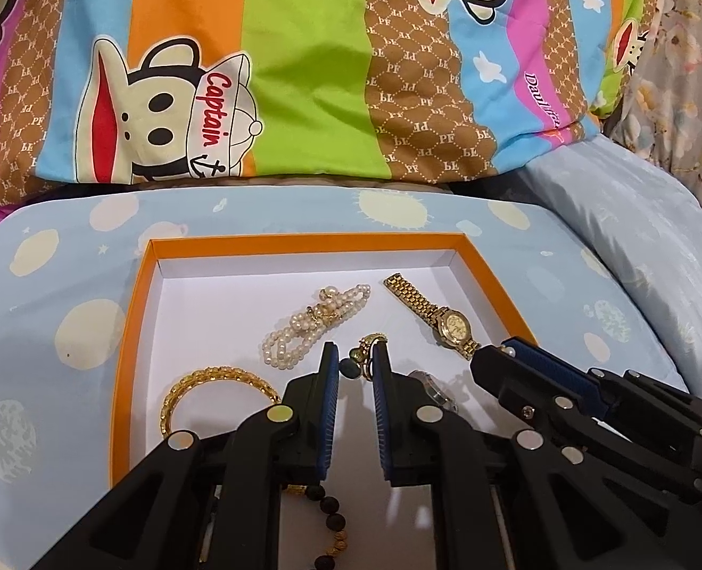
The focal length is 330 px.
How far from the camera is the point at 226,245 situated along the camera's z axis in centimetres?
17.6

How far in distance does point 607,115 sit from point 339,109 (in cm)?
87.3

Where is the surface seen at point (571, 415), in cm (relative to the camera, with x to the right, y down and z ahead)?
(7.0, 4.3, 8.1)

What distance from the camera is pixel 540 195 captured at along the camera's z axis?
35.9cm

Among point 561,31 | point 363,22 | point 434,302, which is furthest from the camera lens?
point 561,31

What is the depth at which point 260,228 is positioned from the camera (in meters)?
0.23

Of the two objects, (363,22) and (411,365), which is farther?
(363,22)

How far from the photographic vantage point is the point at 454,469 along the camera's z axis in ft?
0.20

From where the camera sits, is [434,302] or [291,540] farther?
[434,302]

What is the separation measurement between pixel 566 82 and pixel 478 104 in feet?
1.04

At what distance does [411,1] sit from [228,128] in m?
0.30

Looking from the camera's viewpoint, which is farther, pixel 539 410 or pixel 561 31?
pixel 561 31

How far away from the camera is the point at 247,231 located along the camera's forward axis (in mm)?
222

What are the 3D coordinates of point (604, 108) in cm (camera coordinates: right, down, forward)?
(71.4, -48.2, 61.0)

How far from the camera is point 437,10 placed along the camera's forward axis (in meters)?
0.33

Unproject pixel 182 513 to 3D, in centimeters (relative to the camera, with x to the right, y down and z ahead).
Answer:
(-3.4, 4.7, 4.8)

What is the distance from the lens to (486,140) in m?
0.34

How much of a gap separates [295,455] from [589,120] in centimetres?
85.8

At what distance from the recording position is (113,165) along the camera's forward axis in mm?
257

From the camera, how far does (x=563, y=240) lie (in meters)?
0.30

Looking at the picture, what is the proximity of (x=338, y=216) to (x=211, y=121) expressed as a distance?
185 mm

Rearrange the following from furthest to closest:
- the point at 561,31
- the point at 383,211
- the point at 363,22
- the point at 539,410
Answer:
the point at 561,31 → the point at 363,22 → the point at 383,211 → the point at 539,410

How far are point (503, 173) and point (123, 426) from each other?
45.4cm
